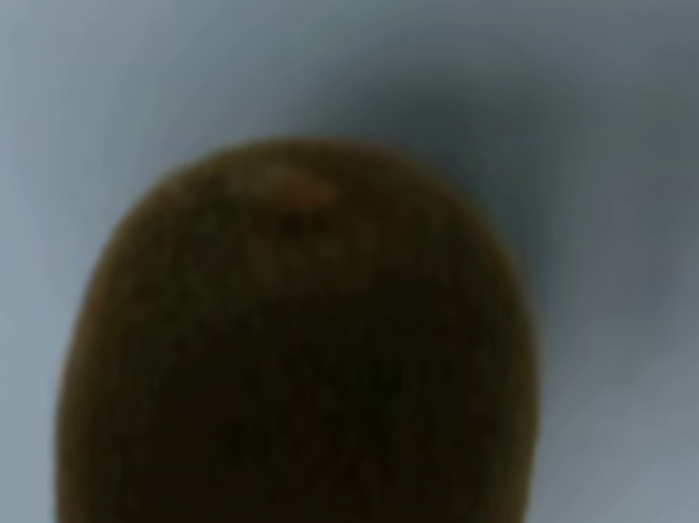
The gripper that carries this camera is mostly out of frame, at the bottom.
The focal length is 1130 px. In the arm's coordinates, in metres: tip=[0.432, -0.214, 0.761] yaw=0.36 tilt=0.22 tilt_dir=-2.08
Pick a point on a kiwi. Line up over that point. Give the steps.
Kiwi: at (297, 402)
Where the gripper would land: (326, 509)
Gap right in the picture ≈ -0.003 m
Gap up in the picture ≈ 0.012 m
Picture right, in the arm's axes = (cos(yaw), sin(yaw)) = (cos(0.36), sin(0.36)) = (0.936, 0.352)
Picture up, in the arm's axes = (-sin(yaw), cos(yaw)) = (-0.352, 0.936)
Move = gap right * picture right + gap up * picture up = -0.003 * (0.936, 0.352) + 0.012 * (-0.352, 0.936) = (-0.007, 0.010) m
Goal = tip + move = (0.432, -0.214) + (-0.007, 0.010) = (0.425, -0.204) m
Distance to move = sqrt((-0.007)^2 + 0.010^2) = 0.012 m
Lined up before moving (within 0.02 m)? 0.012 < 0.02, so yes
